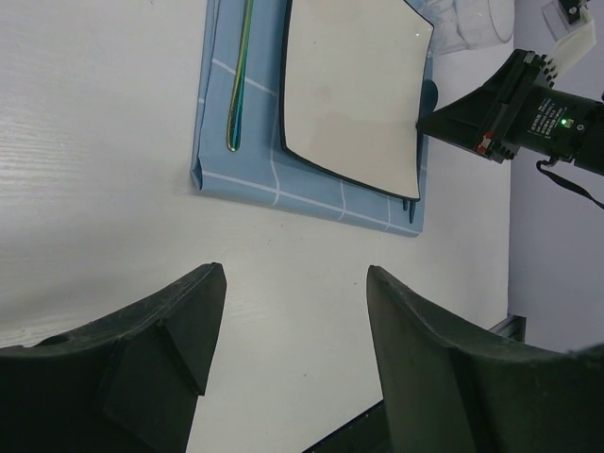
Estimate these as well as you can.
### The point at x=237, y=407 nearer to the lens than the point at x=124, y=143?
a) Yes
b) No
b) No

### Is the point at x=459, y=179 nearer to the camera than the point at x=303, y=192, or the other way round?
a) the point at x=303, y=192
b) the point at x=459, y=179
a) the point at x=303, y=192

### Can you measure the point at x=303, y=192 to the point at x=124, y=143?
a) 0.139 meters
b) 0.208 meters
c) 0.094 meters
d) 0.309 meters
a) 0.139 meters

